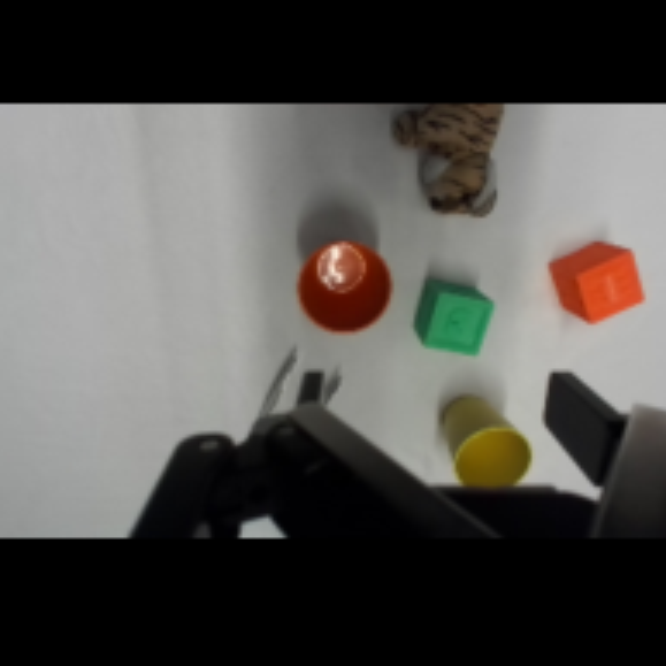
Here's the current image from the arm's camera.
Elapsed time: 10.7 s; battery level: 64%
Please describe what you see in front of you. I see a pale surface with a striped plush toy, two cups and two blocks spread out on it. One cup is orange-red and the other is yellow, while one block is green and the other is orange. Dark mechanical parts, including what look like gripper fingers, cover the lower part of the view.
The orange block at x=595, y=281 — depth? Report lengths in centimeters. No need to be exact. 38 centimetres
How far from the camera would you say the surface at x=333, y=370 is? Report lengths in centimeters. No need to be exact. 46 centimetres
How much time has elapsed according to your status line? 10.7 s
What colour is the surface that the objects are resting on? White or light grey
distance from camera to the green block at x=453, y=315? Report lengths in centimeters. No need to be exact. 39 centimetres
From this vantage point, how far off is the orange-red cup at x=343, y=284? Report lengths in centimeters. No need to be exact. 42 centimetres
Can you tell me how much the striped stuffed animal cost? No, I can't tell its price from what I can see.
